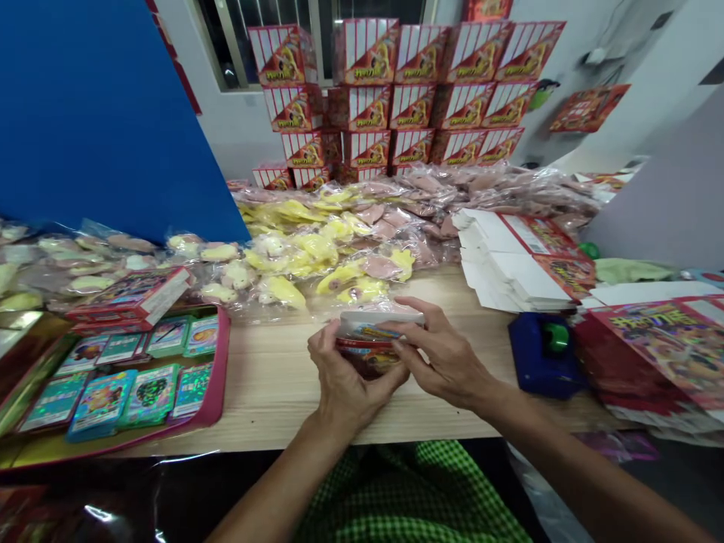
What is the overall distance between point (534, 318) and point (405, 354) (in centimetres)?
30.5

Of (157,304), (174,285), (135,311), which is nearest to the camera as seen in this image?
(135,311)

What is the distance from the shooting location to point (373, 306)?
48.5 centimetres

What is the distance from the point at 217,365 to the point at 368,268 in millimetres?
369

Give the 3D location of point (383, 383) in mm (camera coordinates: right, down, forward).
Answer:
(23, 164, 261)

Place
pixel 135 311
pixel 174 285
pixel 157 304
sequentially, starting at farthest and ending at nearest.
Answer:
pixel 174 285 > pixel 157 304 > pixel 135 311

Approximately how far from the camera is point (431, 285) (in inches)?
23.62

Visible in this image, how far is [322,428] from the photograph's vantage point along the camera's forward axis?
0.246 m

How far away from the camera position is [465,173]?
0.780 metres

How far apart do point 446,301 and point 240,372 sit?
17.61 inches

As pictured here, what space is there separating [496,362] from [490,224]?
16.16 inches

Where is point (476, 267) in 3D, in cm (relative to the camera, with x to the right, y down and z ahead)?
(23.8, -1.1, 51.5)

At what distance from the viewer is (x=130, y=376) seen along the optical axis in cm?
34.8

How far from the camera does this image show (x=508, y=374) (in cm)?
41.2

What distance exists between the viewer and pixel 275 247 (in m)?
0.506

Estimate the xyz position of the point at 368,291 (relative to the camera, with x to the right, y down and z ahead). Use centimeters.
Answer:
(1.3, 5.7, 51.7)

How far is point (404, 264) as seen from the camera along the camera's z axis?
583mm

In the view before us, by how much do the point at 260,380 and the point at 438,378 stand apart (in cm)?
29.9

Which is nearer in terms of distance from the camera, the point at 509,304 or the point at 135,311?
the point at 135,311

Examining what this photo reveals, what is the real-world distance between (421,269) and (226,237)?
51.0 centimetres

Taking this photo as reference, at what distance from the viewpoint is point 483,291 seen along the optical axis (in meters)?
0.470
